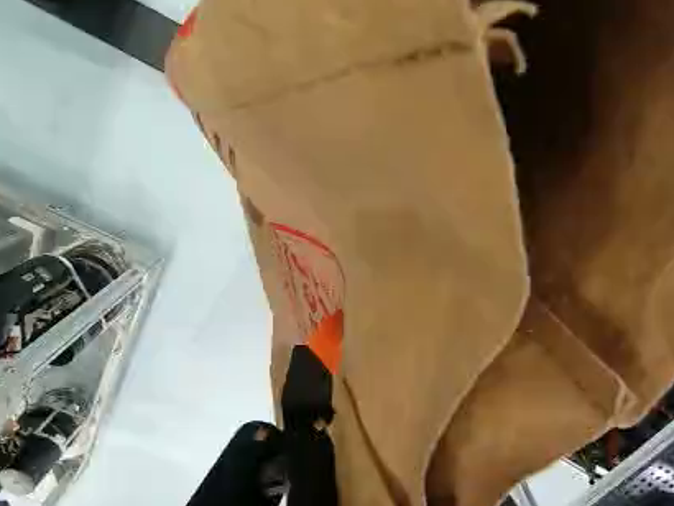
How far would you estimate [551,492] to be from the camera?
87.0 cm

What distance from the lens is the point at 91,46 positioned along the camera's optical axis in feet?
1.936

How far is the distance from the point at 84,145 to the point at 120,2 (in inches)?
8.56

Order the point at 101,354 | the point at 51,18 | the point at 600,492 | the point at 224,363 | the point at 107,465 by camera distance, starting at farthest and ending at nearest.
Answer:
the point at 107,465 > the point at 224,363 > the point at 101,354 > the point at 51,18 > the point at 600,492

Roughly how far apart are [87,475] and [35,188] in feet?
2.196

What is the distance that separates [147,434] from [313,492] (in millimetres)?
914

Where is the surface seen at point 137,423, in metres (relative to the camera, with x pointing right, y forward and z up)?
(-0.428, 0.839, -0.366)

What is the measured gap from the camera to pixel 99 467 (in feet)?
2.913

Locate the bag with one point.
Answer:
[385,191]

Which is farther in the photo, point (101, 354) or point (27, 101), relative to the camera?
point (101, 354)

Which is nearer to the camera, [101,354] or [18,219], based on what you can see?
[18,219]

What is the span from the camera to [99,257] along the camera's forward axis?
60.4 centimetres

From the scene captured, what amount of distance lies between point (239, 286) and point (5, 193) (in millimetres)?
369

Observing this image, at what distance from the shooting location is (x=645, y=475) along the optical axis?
430 mm

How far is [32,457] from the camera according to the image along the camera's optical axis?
631 mm

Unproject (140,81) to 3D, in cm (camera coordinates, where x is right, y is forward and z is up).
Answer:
(-29.2, 60.6, 25.5)

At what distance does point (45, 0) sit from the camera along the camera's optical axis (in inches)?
21.28

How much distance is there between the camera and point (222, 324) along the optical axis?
2.454 feet
